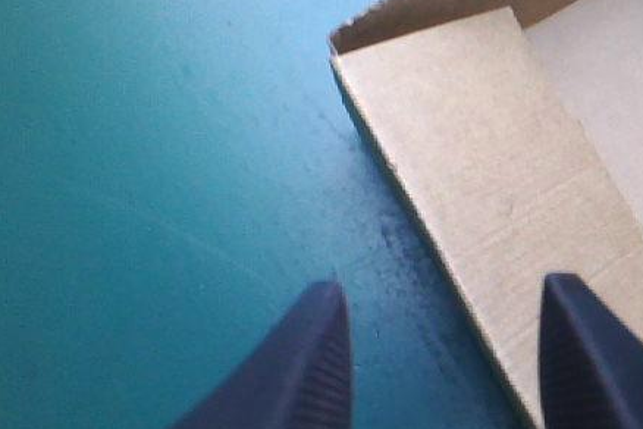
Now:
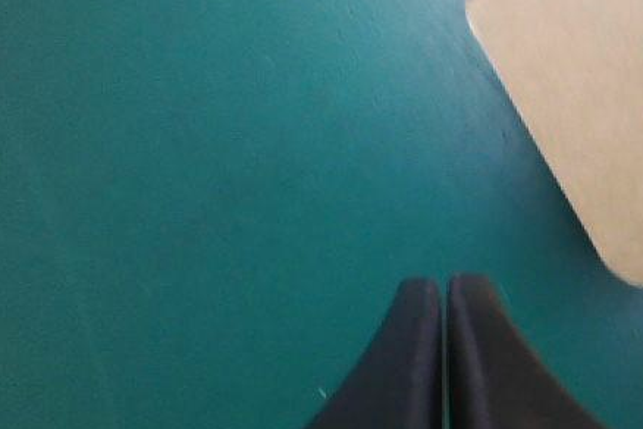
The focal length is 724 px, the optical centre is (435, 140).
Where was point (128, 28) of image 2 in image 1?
out of view
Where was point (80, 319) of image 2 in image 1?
out of view
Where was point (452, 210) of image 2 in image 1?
out of view
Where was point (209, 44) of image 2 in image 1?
out of view
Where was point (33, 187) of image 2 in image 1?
out of view
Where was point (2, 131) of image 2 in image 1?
out of view
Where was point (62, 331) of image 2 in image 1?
out of view
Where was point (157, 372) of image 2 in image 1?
out of view
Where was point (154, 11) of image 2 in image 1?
out of view
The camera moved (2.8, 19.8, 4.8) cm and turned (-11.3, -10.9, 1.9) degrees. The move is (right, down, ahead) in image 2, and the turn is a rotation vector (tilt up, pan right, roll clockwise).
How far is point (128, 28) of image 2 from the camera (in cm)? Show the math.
Match in image 1: out of view, so can't triangulate
Depth: about 33.2 cm
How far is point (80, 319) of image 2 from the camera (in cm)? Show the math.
Match in image 1: out of view, so can't triangulate
Depth: about 32.6 cm
